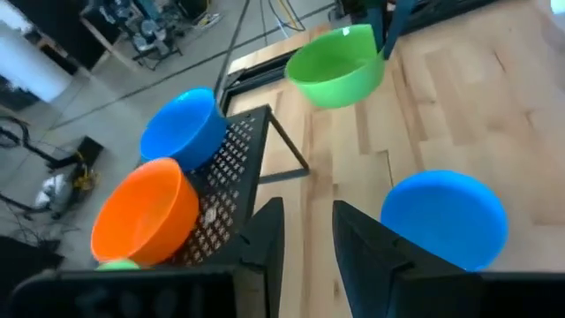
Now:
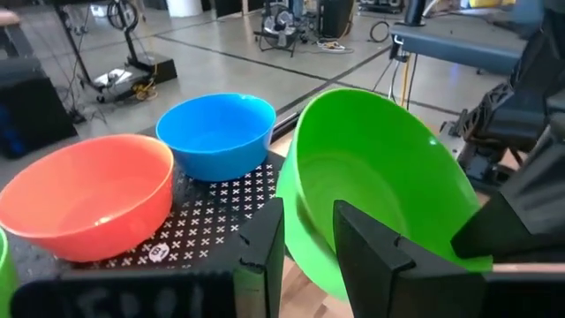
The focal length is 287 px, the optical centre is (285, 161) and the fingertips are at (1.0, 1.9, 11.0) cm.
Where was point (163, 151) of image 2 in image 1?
[164, 163]
